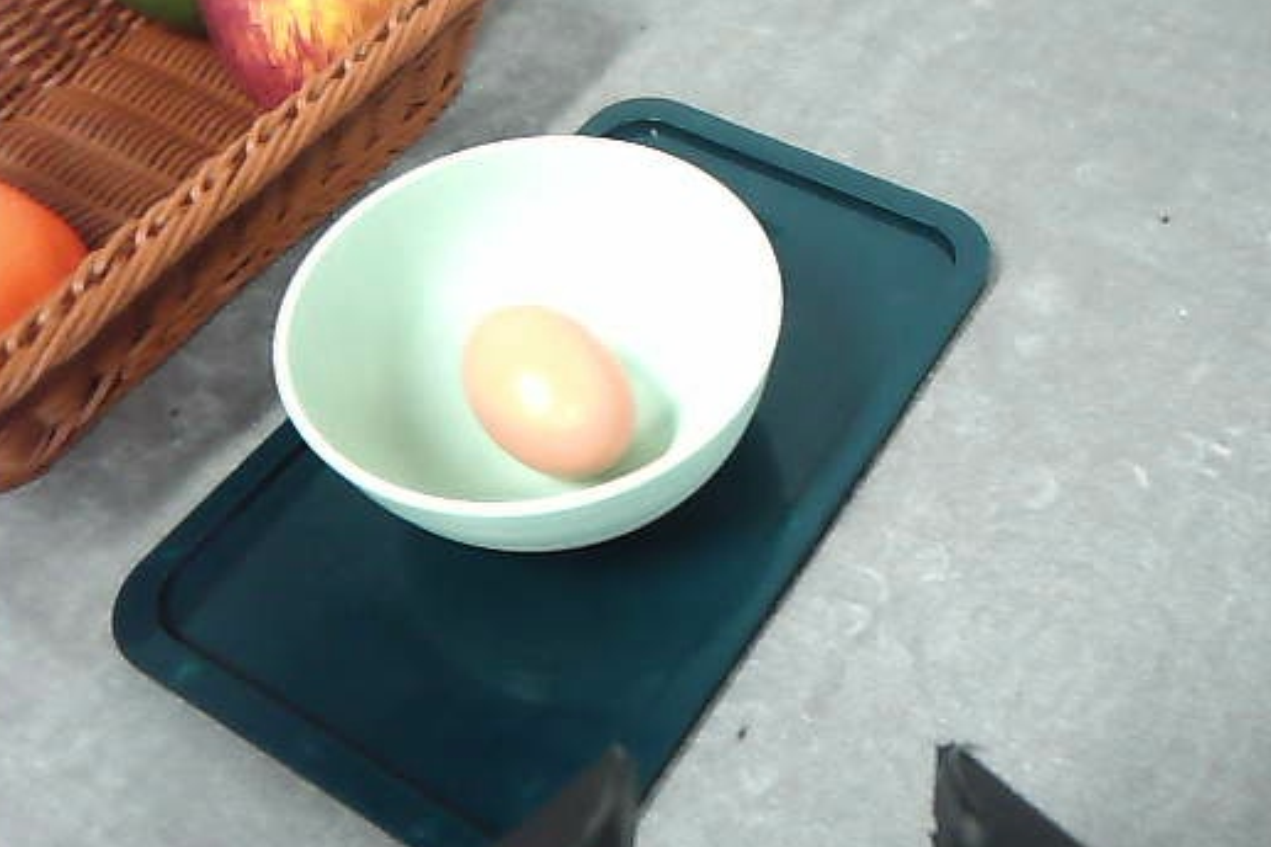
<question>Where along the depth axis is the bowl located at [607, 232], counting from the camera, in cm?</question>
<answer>33.7 cm, roughly.</answer>
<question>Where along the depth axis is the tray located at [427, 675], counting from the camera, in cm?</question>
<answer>30.6 cm, roughly.</answer>
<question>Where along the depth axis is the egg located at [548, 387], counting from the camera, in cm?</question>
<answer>31.3 cm, roughly.</answer>
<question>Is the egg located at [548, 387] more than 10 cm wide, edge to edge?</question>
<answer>No</answer>
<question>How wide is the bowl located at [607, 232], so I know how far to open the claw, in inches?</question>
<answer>Somewhere near 5.0 in.</answer>
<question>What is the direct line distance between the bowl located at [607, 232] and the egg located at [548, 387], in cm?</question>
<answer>It's about 5.7 cm.</answer>
